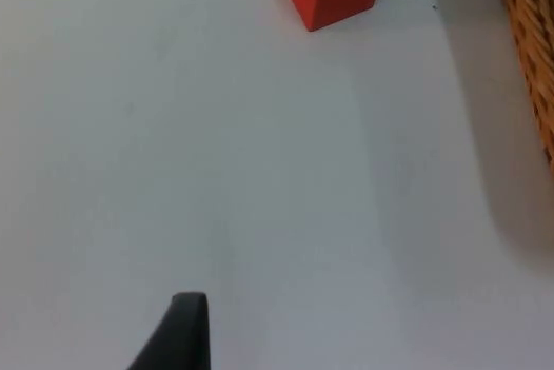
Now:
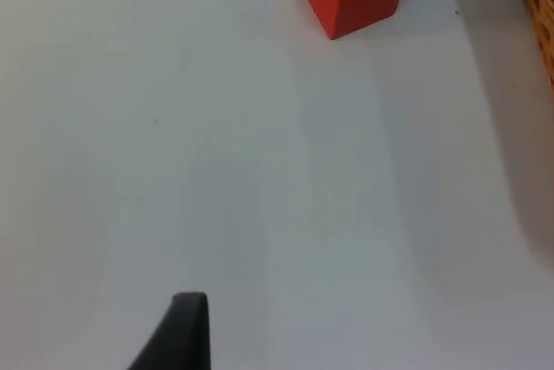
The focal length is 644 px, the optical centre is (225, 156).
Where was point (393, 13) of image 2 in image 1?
[371, 5]
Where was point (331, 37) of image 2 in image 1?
[309, 29]
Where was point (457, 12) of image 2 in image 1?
[435, 6]
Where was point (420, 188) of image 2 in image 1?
[395, 181]
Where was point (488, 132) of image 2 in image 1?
[462, 127]
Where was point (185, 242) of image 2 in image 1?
[159, 233]
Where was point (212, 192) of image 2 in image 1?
[187, 182]
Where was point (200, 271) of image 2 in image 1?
[174, 262]
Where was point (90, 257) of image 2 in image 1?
[61, 247]
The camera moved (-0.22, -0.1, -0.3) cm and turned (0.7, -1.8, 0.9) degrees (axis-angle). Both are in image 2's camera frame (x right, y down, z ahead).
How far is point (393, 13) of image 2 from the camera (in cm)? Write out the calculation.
In image 1: (371, 5)
Lens distortion: small
Without the rotation = (371, 5) rotated by (-0.7, 1.8, -0.9) degrees = (390, 10)
Disparity in x = 390 - 393 = -3 px, too small to triangulate
Depth by eye ~ 42.8 cm
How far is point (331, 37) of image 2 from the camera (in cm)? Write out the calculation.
In image 1: (309, 29)
Lens distortion: small
Without the rotation = (309, 29) rotated by (-0.7, 1.8, -0.9) degrees = (327, 35)
Disparity in x = 327 - 331 = -4 px, too small to triangulate
Depth by eye ~ 42.7 cm
